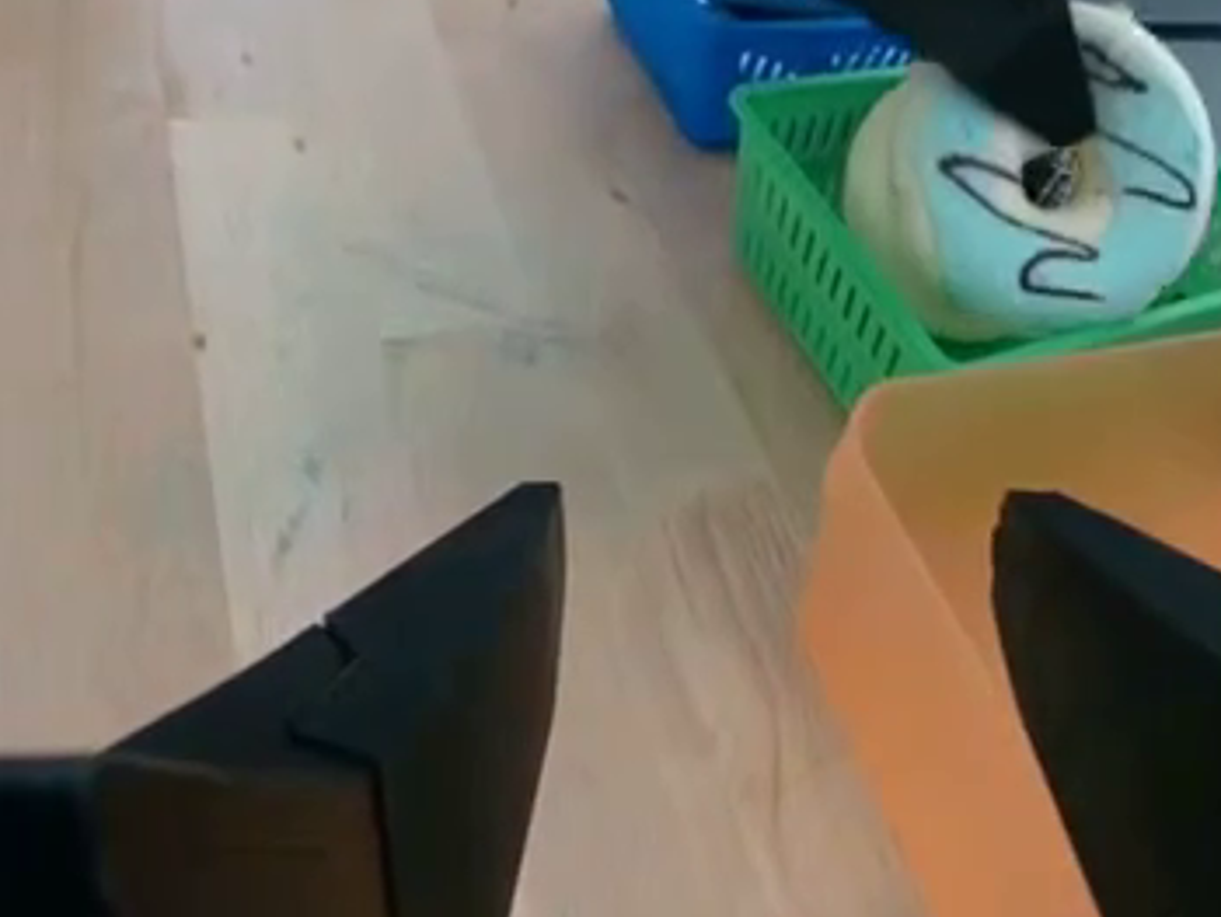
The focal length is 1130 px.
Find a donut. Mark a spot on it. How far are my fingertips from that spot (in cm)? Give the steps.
Where the fingertips would meet: at (774, 528), depth ≈ 10.9 cm
Donut: at (1034, 238), depth ≈ 28.5 cm
Forward = object depth - fingertip depth = 28.5 - 10.9 = 17.6 cm
Right of the fingertips ≈ 8.3 cm
Down from the fingertips ≈ -4.3 cm
Straight-line distance = √(forward² + right² + down²) = √(17.6² + 8.3² + (-4.3)²) = 19.9 cm
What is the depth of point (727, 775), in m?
0.245
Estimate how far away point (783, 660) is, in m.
0.267
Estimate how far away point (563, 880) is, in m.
0.223
